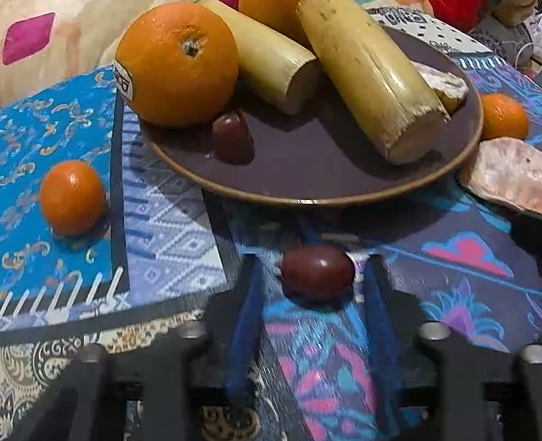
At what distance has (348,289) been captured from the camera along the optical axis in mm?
117

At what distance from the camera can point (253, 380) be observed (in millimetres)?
106

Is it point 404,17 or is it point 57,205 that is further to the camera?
point 404,17

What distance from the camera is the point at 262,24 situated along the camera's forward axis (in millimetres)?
176

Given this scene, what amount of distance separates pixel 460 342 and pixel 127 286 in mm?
117

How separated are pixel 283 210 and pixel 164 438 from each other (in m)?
0.108

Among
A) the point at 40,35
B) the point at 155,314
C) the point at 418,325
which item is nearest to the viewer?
the point at 418,325

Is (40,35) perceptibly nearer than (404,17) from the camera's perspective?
No

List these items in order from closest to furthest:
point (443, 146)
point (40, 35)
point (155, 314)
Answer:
1. point (155, 314)
2. point (443, 146)
3. point (40, 35)

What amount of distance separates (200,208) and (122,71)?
70 mm

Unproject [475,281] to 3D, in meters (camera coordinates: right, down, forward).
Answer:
(0.081, 0.027, 0.120)

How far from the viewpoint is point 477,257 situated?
12.7cm

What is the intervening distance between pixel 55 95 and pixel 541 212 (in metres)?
0.318

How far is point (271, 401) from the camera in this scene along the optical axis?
101mm

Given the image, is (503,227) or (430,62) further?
(430,62)

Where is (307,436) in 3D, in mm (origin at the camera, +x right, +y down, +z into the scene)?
(9, 68, 93)

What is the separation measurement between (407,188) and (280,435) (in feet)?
0.322

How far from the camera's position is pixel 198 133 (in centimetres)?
16.5

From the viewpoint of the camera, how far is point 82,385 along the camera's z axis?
62 mm

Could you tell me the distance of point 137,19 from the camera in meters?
0.132

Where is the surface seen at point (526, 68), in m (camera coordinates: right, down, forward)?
(0.583, -0.337, 0.577)

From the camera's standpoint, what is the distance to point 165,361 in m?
0.072

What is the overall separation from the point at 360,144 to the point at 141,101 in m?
0.105
